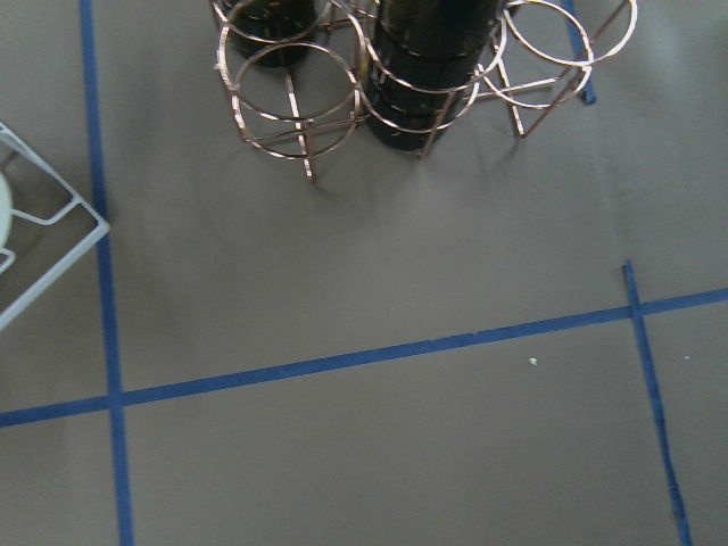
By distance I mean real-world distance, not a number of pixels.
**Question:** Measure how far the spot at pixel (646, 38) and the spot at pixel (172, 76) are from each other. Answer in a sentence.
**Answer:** The distance separating the spot at pixel (646, 38) and the spot at pixel (172, 76) is roughly 40.4 centimetres.

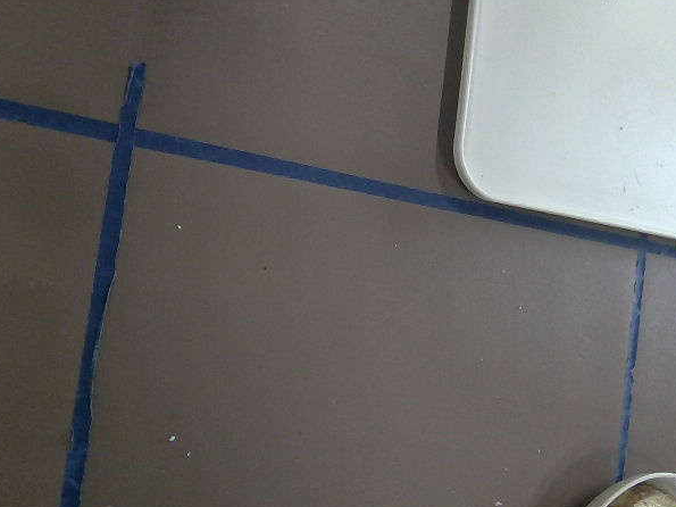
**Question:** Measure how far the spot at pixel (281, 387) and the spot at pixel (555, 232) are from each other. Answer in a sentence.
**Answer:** The distance separating the spot at pixel (281, 387) and the spot at pixel (555, 232) is roughly 23.4 centimetres.

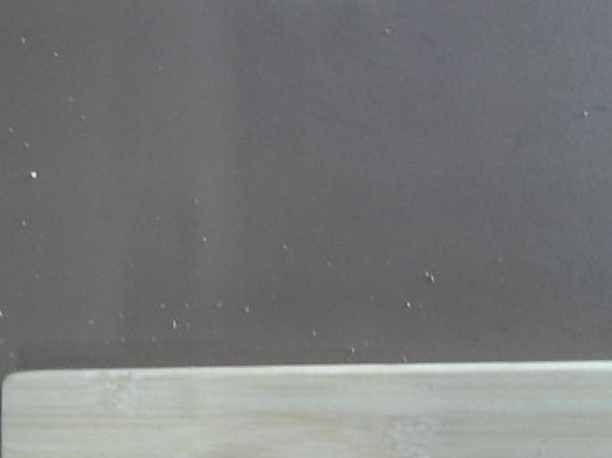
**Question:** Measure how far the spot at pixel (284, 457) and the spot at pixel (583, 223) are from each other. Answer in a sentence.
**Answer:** The distance separating the spot at pixel (284, 457) and the spot at pixel (583, 223) is roughly 14.7 centimetres.

